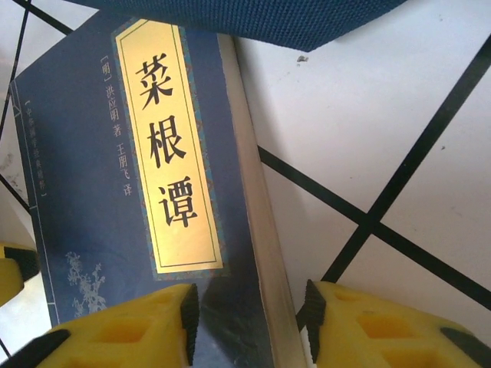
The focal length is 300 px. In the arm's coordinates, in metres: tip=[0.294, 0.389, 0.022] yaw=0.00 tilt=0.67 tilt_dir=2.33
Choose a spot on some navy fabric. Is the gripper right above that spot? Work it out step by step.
Navy fabric: at (302, 24)
Going straight down, the gripper lands at: (251, 299)
Offset right in the image ≈ 0.021 m
Offset up in the image ≈ 0.074 m
Image right, in the arm's axes = (cos(yaw), sin(yaw)) = (cos(0.00), sin(0.00)) = (1.000, 0.000)
Image up, in the arm's axes = (-sin(yaw), cos(yaw)) = (0.000, 1.000)
Move = offset right × image right + offset up × image up = 0.021 × (1.000, 0.000) + 0.074 × (0.000, 1.000) = (0.021, 0.074) m
Target = tip + move = (0.294, 0.389) + (0.021, 0.074) = (0.315, 0.463) m
Length of the move = √(0.021² + 0.074²) = 0.077 m
Lined up (within 0.02 m)? 0.077 ≥ 0.02, so no
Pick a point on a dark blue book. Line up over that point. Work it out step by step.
Dark blue book: at (149, 202)
Going straight down, the gripper lands at: (251, 299)
Offset right in the image ≈ -0.041 m
Offset up in the image ≈ 0.030 m
Image right, in the arm's axes = (cos(yaw), sin(yaw)) = (cos(0.00), sin(0.00)) = (1.000, 0.000)
Image up, in the arm's axes = (-sin(yaw), cos(yaw)) = (0.000, 1.000)
Move = offset right × image right + offset up × image up = -0.041 × (1.000, 0.000) + 0.030 × (0.000, 1.000) = (-0.041, 0.030) m
Target = tip + move = (0.294, 0.389) + (-0.041, 0.030) = (0.253, 0.419) m
Length of the move = √((-0.041)² + 0.030²) = 0.051 m
Lined up to begin with (within 0.02 m)? 0.051 ≥ 0.02, so no
